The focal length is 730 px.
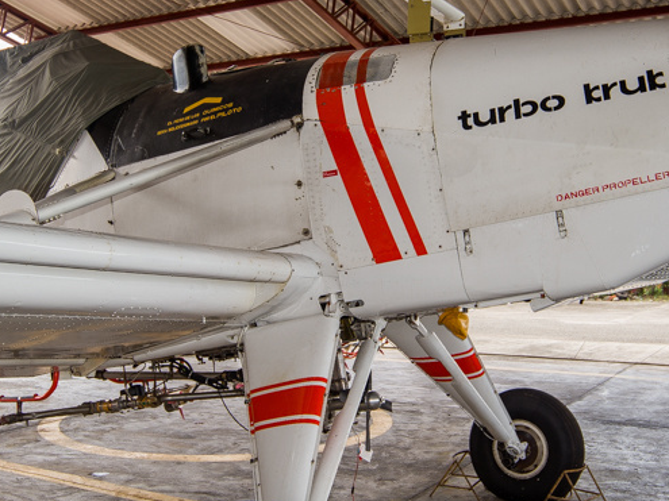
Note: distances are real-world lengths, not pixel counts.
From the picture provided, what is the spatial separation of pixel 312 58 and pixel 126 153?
1.16m

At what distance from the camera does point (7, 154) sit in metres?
4.45

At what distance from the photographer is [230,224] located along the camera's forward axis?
355 cm

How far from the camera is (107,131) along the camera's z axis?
4157 mm

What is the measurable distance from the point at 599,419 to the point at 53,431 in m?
5.60

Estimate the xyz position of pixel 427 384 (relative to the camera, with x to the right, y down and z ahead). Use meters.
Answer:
(1.35, 1.90, 10.40)

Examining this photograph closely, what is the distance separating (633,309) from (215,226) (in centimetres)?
2226

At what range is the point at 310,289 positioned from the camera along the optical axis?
128 inches

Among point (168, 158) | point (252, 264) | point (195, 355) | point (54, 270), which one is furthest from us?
point (195, 355)

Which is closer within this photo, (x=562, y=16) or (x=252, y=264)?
(x=252, y=264)

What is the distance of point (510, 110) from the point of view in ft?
9.80

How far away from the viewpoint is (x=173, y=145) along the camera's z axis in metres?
3.85

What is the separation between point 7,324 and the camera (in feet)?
9.61

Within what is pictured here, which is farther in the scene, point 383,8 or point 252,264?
point 383,8

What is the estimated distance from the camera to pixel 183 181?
3724mm

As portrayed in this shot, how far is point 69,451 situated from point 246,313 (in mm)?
4333

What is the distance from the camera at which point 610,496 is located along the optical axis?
4.96m

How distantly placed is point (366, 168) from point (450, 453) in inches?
154

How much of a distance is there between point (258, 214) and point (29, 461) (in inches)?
163

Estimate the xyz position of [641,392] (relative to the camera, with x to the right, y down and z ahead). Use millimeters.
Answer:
(3896, 1792, 9094)

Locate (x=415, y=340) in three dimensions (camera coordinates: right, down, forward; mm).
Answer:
(502, 548, 4449)

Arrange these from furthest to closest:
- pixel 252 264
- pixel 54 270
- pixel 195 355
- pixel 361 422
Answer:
pixel 361 422
pixel 195 355
pixel 252 264
pixel 54 270

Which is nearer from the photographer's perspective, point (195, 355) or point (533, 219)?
point (533, 219)
